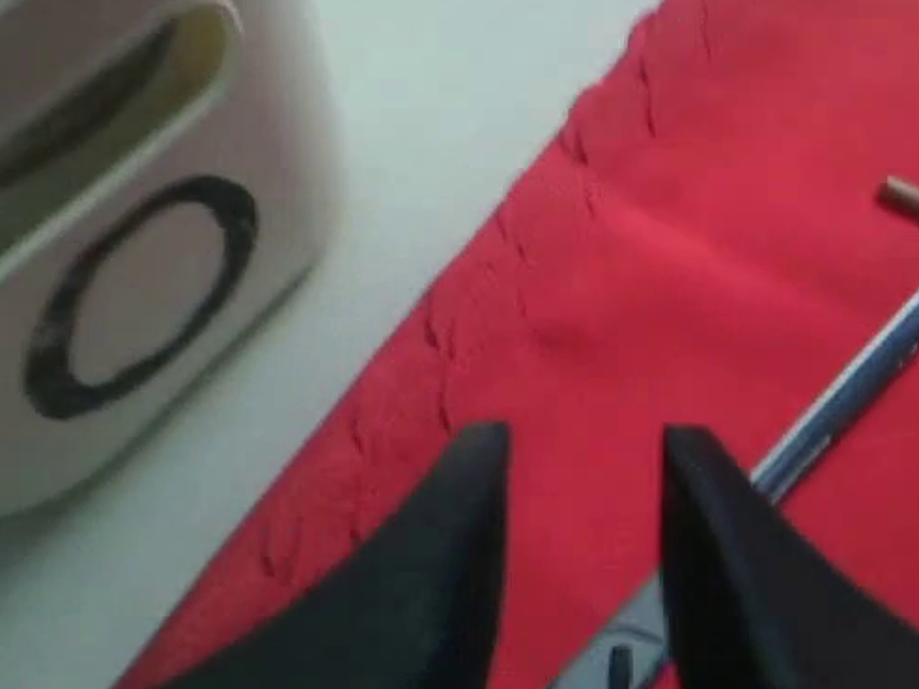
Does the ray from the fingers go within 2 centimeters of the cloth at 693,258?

No

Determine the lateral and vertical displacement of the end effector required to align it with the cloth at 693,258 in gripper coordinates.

Right: 1.2 inches, down: 1.0 inches

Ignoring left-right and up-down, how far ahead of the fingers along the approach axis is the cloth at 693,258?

5.9 inches

